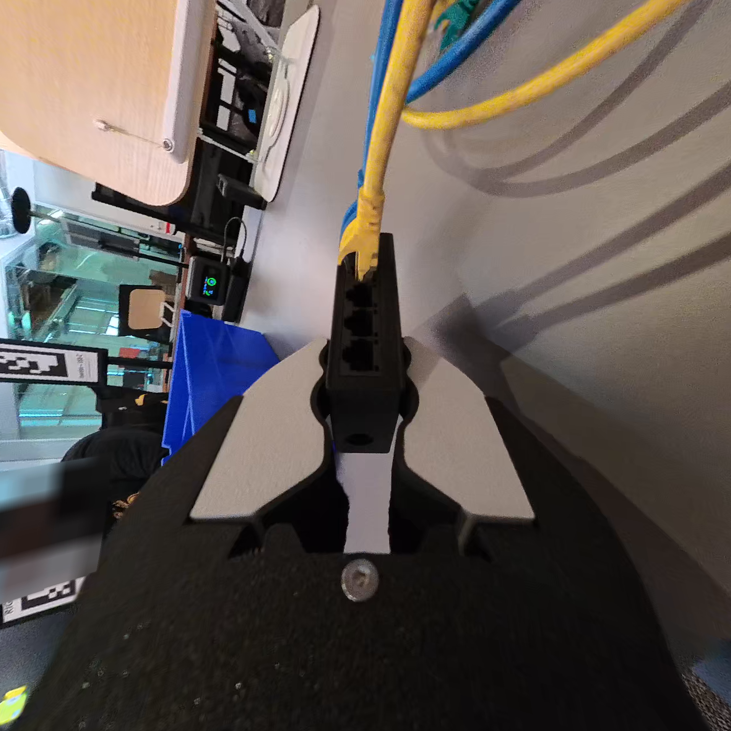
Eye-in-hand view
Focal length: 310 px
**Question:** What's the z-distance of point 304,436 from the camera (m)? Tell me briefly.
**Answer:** Roughly 0.080 meters from the viewpoint.

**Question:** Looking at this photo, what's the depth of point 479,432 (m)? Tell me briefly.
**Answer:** Roughly 0.081 meters.

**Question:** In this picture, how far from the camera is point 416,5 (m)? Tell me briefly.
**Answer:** Roughly 0.066 meters.

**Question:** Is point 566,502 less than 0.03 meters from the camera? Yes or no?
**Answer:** no

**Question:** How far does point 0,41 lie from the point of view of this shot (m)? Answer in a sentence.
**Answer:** Point 0,41 sits about 0.330 meters away.

